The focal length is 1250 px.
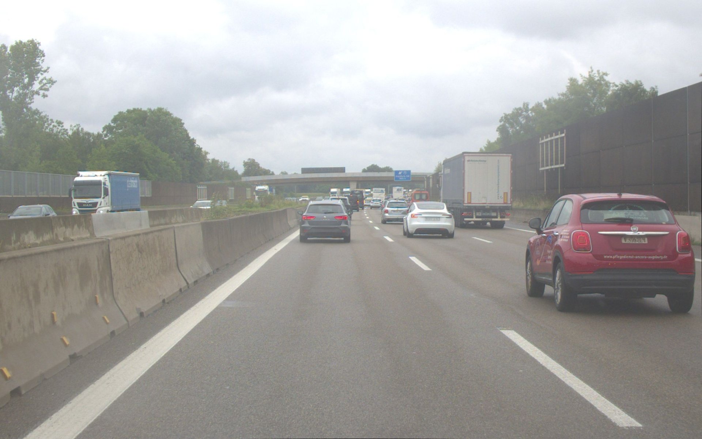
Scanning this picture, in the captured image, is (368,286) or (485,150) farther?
(485,150)

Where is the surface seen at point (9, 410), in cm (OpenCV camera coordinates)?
(-231, 132, 855)

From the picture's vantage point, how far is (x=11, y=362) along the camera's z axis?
9016mm

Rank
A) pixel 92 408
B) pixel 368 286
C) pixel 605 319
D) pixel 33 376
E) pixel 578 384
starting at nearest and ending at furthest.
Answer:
pixel 92 408, pixel 33 376, pixel 578 384, pixel 605 319, pixel 368 286

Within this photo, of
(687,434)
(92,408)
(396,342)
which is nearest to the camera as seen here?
(687,434)

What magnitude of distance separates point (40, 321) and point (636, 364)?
5.25 metres

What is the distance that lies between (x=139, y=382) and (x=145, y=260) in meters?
5.97

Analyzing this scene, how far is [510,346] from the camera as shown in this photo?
40.9ft

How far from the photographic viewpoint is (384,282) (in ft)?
70.0

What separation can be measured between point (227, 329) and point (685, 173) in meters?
43.6

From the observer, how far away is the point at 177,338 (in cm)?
1284

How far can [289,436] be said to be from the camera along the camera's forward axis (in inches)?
307

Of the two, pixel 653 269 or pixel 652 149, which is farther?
pixel 652 149

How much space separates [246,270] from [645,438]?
53.8ft

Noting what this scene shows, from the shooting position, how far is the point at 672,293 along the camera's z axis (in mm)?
14827

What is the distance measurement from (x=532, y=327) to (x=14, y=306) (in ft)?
22.4

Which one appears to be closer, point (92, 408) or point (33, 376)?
point (92, 408)

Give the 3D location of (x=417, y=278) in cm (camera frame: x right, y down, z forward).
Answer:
(123, 113, 2249)

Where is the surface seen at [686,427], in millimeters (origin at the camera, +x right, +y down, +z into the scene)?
(2195, 1374, 8146)

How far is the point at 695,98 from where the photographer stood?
52.7 m

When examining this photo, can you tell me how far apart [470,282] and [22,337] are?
41.9 feet

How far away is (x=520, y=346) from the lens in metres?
12.4

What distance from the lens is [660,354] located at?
475 inches
